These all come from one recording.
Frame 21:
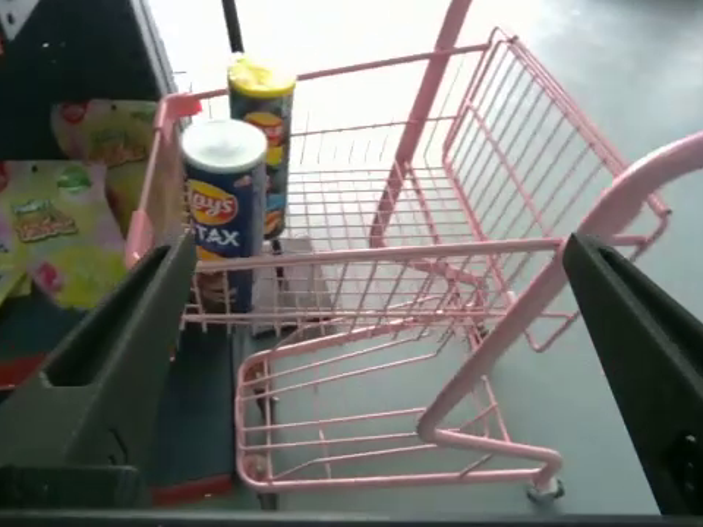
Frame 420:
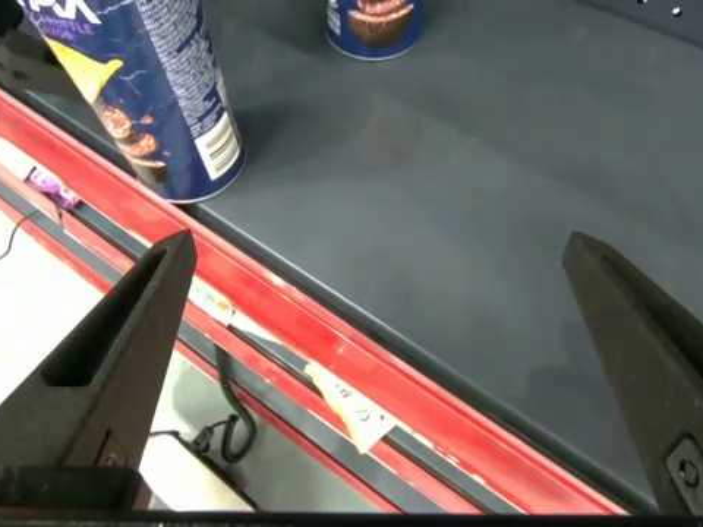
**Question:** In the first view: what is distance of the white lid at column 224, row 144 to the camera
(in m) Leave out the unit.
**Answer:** 0.38

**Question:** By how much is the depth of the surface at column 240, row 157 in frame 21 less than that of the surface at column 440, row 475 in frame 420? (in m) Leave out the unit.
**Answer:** 0.21

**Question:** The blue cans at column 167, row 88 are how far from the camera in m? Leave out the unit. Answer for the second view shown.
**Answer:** 0.19

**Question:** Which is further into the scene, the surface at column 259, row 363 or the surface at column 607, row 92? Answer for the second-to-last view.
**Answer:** surface at column 607, row 92

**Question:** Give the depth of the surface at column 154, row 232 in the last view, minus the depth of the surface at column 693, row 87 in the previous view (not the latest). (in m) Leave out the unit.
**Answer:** -1.83

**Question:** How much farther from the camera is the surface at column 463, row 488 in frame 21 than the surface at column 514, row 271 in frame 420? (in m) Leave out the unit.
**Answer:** 0.74

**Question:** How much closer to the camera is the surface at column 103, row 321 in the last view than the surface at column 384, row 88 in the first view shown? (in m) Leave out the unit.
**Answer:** 1.99

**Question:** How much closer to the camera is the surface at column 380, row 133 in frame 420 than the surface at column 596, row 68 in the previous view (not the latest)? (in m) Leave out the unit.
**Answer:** 1.95

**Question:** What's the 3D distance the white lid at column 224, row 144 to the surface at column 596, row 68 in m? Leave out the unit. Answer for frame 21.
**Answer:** 2.37

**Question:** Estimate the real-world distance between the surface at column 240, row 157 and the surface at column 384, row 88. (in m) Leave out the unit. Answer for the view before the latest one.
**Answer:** 1.85

